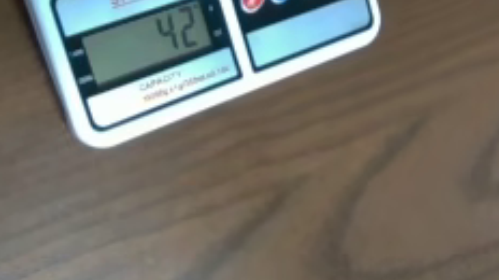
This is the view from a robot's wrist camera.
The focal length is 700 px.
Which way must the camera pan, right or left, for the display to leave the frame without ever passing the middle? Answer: right
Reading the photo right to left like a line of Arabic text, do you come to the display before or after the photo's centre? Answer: after
